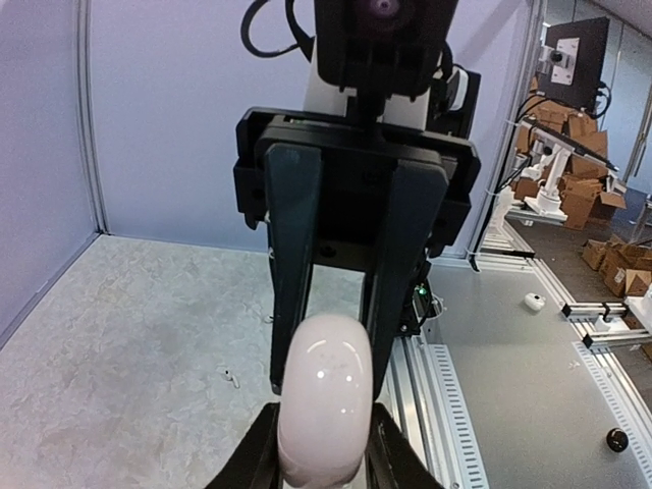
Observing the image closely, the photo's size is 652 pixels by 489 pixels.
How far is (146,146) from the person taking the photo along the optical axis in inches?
29.44

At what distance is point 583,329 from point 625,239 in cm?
414.9

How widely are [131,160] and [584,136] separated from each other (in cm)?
454.3

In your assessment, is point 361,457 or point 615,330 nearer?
point 361,457

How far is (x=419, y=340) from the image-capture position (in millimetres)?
614

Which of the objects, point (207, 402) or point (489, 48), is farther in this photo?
point (489, 48)

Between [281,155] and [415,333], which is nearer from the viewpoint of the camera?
[281,155]

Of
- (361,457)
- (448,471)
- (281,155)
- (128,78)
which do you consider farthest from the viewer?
(128,78)

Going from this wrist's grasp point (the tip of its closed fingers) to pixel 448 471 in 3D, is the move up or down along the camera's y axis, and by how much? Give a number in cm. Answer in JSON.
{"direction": "down", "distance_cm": 26.9}

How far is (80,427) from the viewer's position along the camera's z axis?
36.5 centimetres

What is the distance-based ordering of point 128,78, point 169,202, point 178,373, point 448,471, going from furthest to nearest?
1. point 169,202
2. point 128,78
3. point 178,373
4. point 448,471

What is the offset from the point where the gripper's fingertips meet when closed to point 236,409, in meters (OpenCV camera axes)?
(-0.125, 0.193, 0.360)

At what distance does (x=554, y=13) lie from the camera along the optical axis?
2.788 metres

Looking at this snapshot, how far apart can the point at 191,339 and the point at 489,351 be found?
555mm

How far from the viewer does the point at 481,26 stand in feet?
1.990

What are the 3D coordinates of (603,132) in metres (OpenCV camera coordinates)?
(3.493, -1.332, 3.202)

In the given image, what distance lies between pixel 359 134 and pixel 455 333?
611 mm

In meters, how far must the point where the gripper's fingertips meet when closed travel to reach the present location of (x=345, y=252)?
0.082

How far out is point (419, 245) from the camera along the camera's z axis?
10.9 centimetres

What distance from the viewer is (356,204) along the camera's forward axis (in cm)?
14.6

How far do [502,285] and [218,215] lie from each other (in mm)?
740

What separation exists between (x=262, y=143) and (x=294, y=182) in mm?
23

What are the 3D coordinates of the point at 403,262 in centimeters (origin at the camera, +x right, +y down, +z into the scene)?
(2.5, 0.7, 10.7)

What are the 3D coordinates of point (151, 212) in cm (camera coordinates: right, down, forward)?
(-45.1, -7.2, 83.6)

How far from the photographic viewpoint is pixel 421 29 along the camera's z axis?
0.079 m

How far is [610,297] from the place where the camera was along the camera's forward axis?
2.157 metres

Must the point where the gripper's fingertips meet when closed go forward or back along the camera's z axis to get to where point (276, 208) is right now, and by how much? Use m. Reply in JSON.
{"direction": "forward", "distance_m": 0.018}
